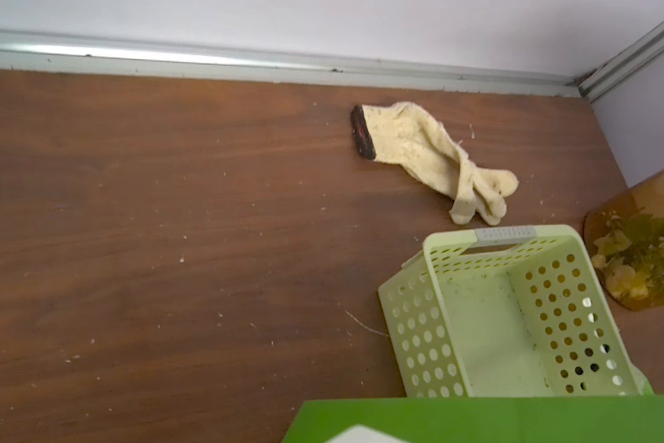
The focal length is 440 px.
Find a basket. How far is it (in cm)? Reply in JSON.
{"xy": [417, 325], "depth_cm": 38.5}
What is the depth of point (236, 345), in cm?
36.5
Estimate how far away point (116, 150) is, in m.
0.378
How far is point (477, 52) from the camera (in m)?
0.577
